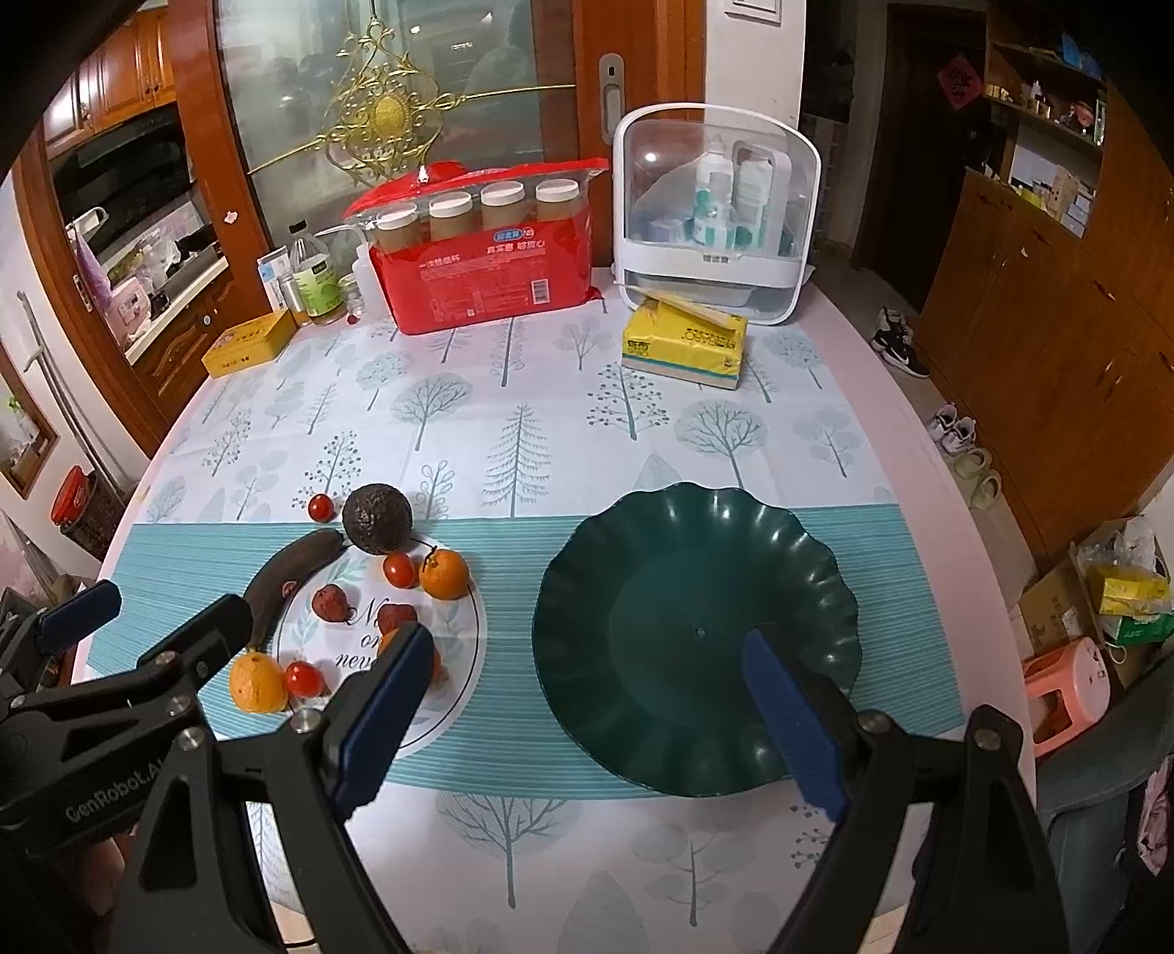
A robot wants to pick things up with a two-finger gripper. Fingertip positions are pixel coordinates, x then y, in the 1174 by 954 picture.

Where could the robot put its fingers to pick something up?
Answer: [[318, 631], [353, 584]]

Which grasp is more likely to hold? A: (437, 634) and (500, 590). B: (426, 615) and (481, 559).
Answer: B

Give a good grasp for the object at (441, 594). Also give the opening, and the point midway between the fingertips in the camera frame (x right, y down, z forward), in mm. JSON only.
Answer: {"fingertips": [[418, 604], [478, 562]], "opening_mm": 60, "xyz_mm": [-110, 62, 338]}

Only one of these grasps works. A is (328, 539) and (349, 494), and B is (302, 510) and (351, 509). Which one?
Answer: B

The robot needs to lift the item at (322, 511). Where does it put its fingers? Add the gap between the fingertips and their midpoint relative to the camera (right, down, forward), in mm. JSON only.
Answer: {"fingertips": [[307, 529], [342, 497]], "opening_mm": 49, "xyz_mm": [-260, 9, 388]}

